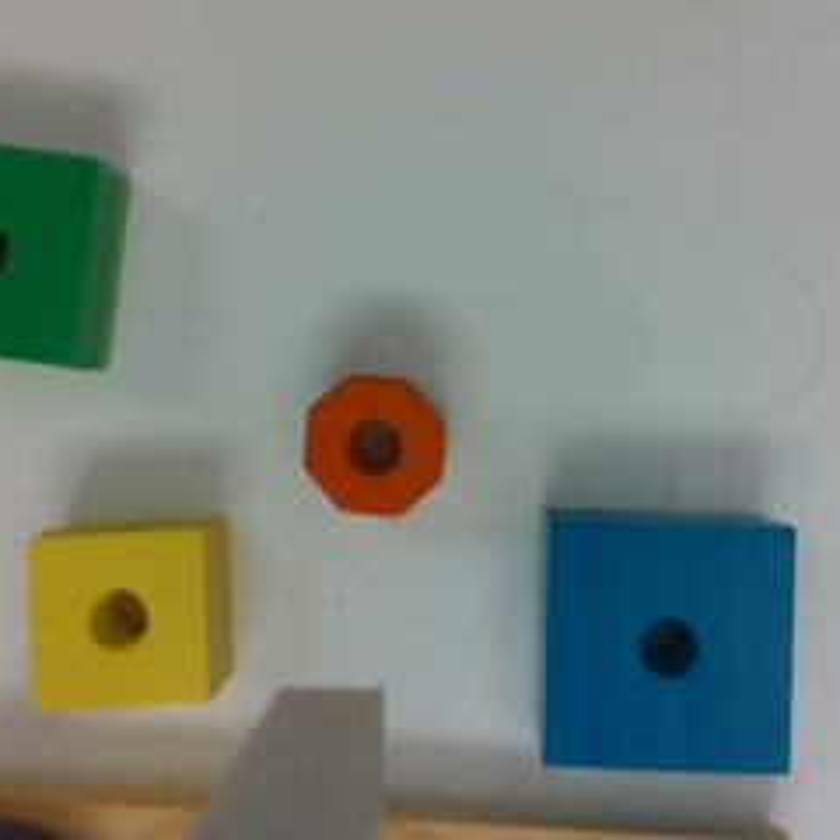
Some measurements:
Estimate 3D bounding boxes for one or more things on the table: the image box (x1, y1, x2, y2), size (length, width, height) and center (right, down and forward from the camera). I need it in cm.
1. blue square block: [542, 511, 794, 774]; [7.1, 6.9, 2.9]; [7.0, 6.2, 31.5] cm
2. yellow square block: [28, 518, 231, 710]; [5.2, 5.1, 3.0]; [-8.3, 5.5, 32.0] cm
3. orange octagonal block: [304, 374, 444, 518]; [3.9, 3.8, 2.9]; [-1.3, 0.7, 31.7] cm

